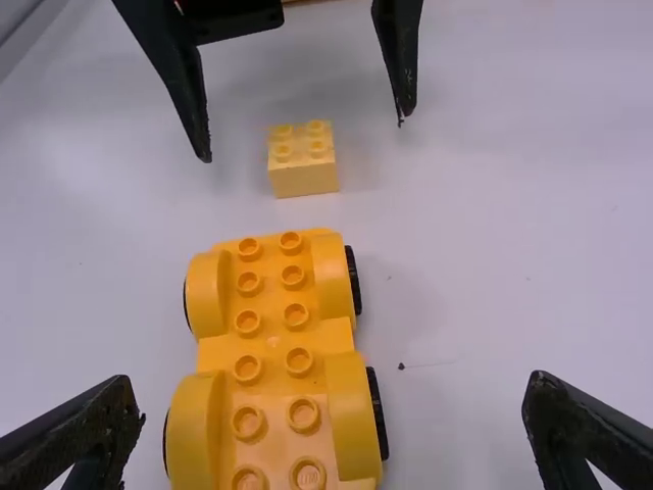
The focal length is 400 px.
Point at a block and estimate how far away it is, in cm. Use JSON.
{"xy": [302, 150], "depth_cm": 19.2}
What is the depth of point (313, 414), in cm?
11.1
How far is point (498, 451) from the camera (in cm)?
12.2
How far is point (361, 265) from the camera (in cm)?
17.1
